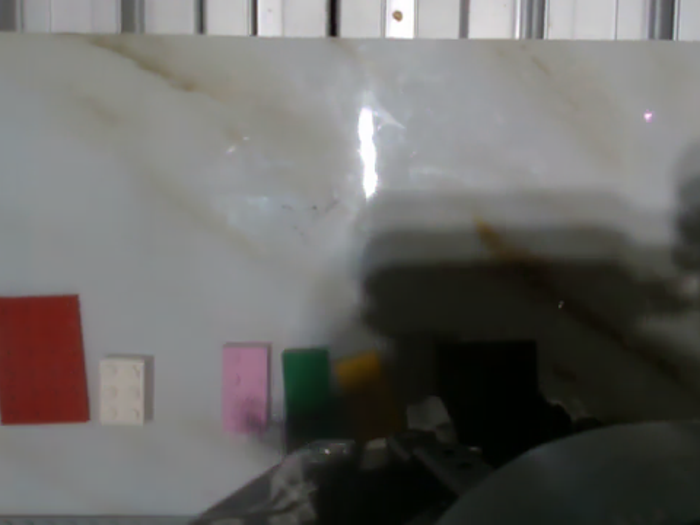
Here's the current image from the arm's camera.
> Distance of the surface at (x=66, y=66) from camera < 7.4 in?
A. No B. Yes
A
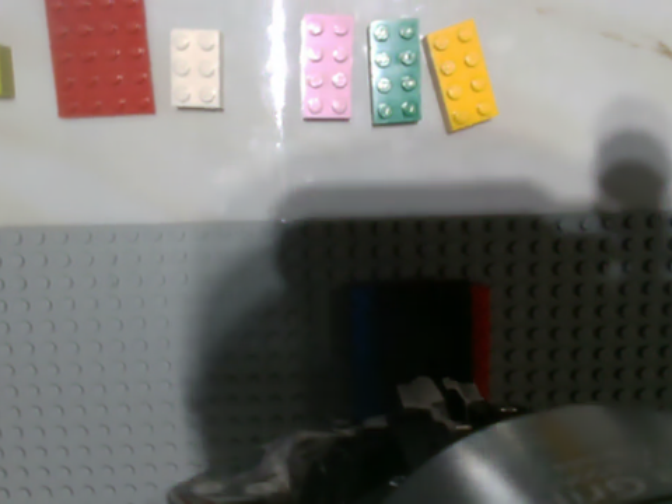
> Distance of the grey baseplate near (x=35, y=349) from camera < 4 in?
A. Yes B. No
B
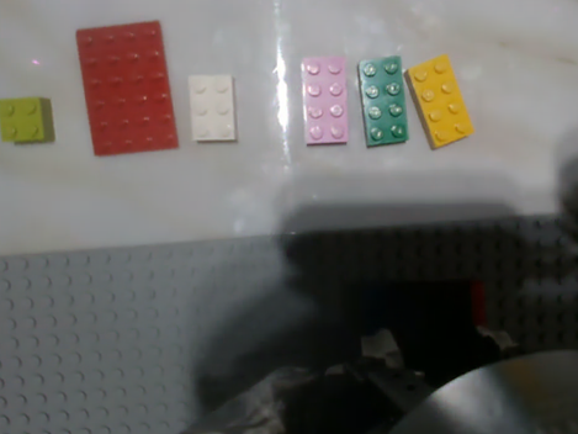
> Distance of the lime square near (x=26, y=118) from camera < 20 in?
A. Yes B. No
A
